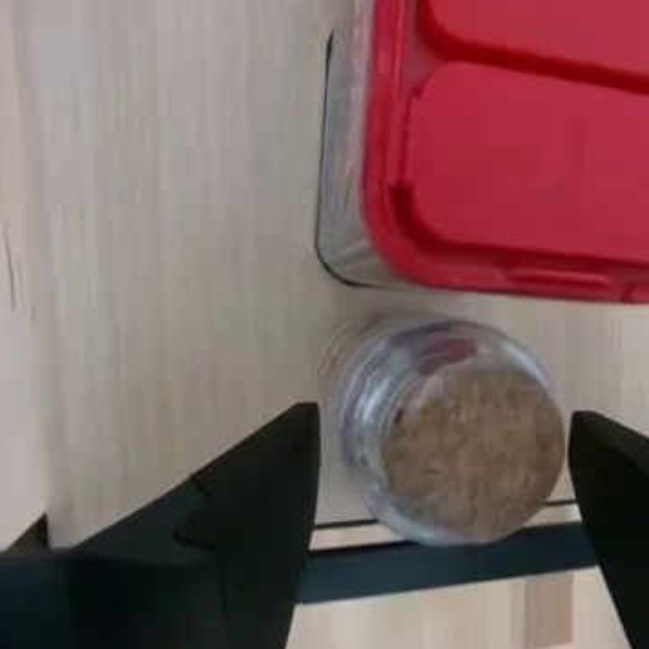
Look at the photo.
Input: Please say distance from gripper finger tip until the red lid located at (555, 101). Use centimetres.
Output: I estimate 6.1 centimeters.
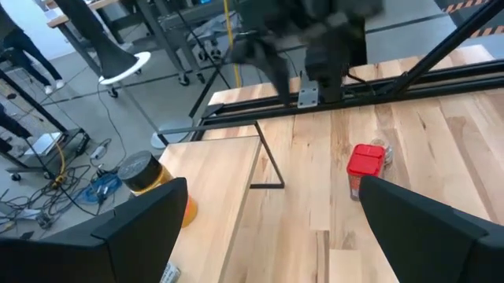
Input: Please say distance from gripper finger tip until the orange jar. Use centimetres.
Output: I estimate 21.6 centimeters.
